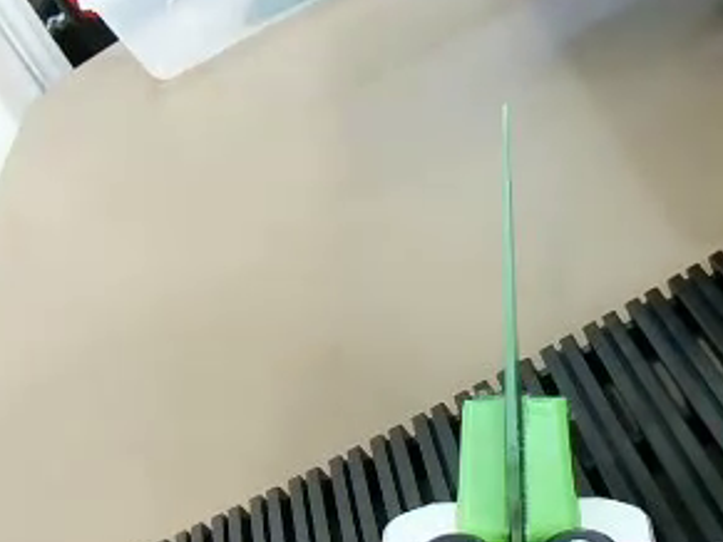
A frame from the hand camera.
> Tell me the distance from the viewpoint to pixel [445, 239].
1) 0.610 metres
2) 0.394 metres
2
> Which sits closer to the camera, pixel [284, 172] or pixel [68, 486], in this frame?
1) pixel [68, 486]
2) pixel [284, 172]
1
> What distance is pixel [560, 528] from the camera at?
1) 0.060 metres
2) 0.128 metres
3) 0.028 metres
2
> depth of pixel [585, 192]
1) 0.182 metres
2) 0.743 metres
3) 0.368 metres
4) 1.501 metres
3
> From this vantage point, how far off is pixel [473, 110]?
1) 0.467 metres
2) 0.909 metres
1
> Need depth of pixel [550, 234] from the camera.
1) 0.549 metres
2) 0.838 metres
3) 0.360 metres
3
